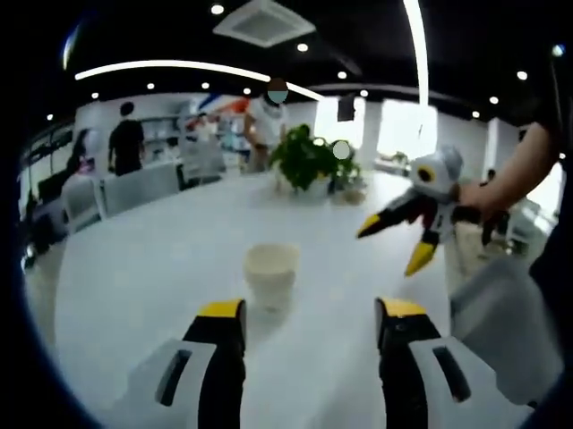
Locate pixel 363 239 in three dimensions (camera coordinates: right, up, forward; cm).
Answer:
(17.1, -5.8, 55.0)

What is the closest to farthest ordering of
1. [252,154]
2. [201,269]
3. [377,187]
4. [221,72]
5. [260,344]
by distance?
[260,344] < [201,269] < [377,187] < [252,154] < [221,72]

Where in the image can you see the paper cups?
(271, 273)

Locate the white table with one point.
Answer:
(134, 277)

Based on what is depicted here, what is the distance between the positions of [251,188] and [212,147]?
1.647 meters

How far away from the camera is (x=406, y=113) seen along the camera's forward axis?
4.048 m

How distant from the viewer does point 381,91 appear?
13.593 feet

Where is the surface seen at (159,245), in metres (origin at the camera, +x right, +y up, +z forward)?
(-0.421, -0.074, 0.424)

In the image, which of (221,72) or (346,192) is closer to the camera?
(346,192)

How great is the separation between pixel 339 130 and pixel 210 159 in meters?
4.111

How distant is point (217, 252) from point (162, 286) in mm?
169

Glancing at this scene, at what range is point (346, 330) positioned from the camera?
265mm

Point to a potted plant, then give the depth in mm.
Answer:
[309, 161], 721 mm

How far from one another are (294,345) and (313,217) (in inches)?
18.77

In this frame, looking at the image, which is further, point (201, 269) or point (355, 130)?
point (355, 130)

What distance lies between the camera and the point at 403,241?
0.540 m

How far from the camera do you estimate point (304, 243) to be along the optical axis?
508mm

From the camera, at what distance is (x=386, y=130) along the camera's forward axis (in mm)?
4497

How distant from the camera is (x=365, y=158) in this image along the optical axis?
5.000 m

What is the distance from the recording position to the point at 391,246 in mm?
515
